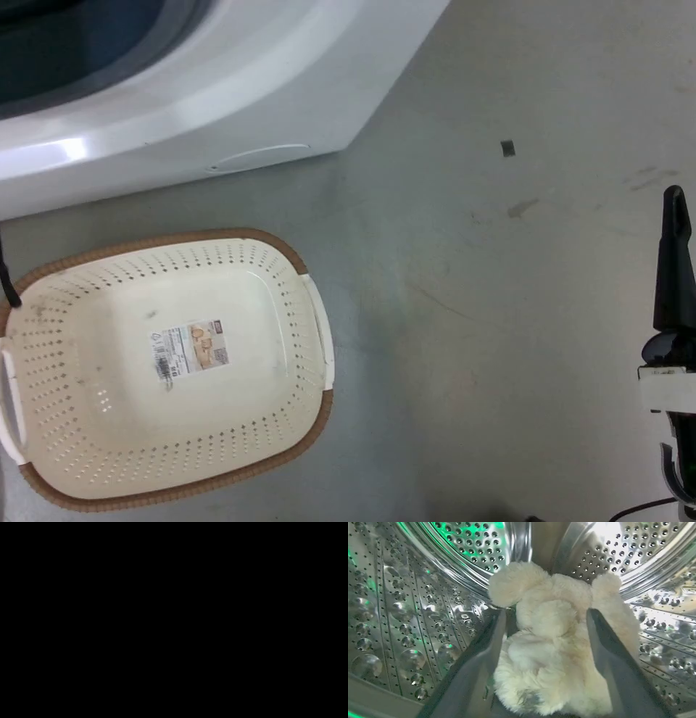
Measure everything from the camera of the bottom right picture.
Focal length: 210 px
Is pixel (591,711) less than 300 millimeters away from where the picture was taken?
yes
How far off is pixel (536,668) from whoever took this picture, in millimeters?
185 millimeters
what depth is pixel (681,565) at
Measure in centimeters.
28.6 centimeters
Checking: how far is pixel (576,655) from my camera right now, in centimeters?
19.8 centimeters
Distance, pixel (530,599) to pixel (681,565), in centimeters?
25.2 centimeters
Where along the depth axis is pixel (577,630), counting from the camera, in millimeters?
217 millimeters
